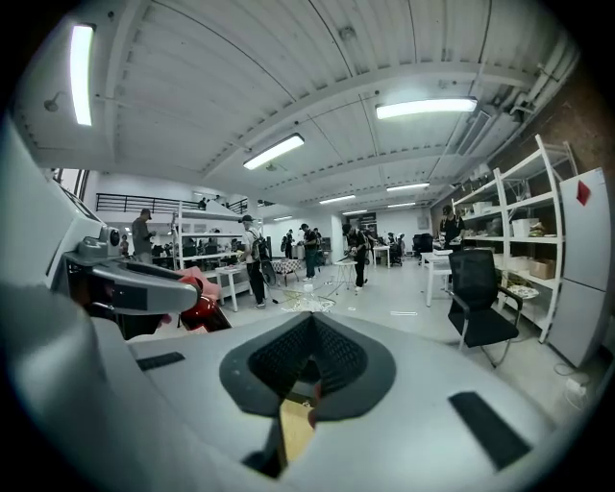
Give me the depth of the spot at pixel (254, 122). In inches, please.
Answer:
67.1 in, roughly.
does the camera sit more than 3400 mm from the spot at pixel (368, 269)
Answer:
Yes
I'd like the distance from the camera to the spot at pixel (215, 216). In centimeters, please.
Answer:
Somewhere near 296.4 cm.
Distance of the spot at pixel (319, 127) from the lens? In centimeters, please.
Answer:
195.2 cm.
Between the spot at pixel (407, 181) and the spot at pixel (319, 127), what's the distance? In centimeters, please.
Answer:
The distance is about 362.3 cm.
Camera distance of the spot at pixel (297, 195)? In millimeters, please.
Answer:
The spot at pixel (297, 195) sits about 5164 mm away.
